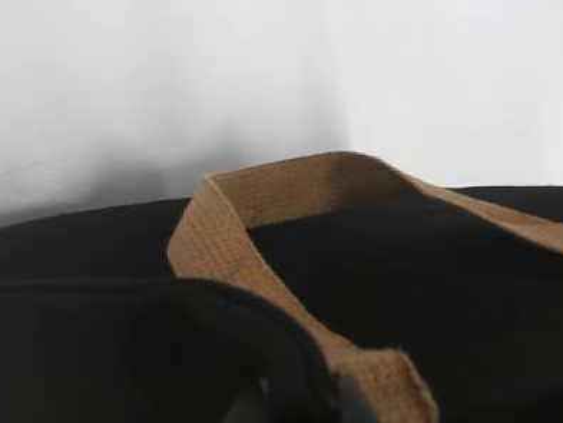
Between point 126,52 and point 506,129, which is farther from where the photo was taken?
point 506,129

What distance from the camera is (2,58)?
25.9cm

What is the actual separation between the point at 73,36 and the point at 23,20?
20mm

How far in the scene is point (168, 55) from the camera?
0.310 meters

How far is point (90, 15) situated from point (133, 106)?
0.039 meters

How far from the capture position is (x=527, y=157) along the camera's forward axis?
1.739 feet

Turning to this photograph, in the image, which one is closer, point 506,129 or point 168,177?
point 168,177

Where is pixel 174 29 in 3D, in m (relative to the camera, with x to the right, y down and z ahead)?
(-0.047, -0.080, 0.313)

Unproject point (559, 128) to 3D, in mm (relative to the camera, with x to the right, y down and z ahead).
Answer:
(221, -66, 566)

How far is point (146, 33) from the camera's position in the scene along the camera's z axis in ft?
0.993

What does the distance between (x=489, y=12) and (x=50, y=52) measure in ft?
1.102

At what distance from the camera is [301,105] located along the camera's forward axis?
0.368 metres

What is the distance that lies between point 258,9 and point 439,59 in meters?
0.155

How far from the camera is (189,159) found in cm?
31.6

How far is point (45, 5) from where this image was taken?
272 mm

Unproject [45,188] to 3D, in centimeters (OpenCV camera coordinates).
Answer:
(-9.0, -0.9, 26.9)

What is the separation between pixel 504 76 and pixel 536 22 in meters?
0.068

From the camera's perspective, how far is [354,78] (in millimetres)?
398

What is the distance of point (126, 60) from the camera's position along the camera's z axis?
0.969 feet

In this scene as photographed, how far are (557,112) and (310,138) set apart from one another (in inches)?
11.18
